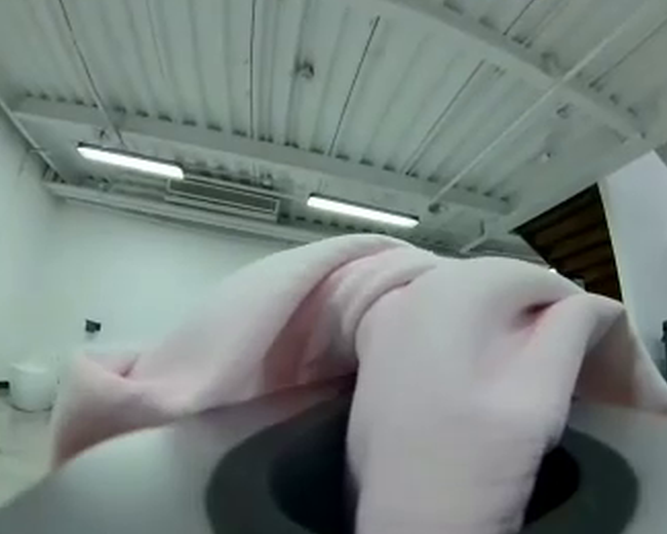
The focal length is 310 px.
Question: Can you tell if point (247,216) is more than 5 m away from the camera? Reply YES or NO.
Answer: NO.

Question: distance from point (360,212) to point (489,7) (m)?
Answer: 2.19

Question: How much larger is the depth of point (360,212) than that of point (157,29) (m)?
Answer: 1.42

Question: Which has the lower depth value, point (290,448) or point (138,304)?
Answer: point (290,448)

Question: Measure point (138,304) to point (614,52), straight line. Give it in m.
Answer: 5.23

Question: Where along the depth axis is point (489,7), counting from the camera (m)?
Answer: 1.20

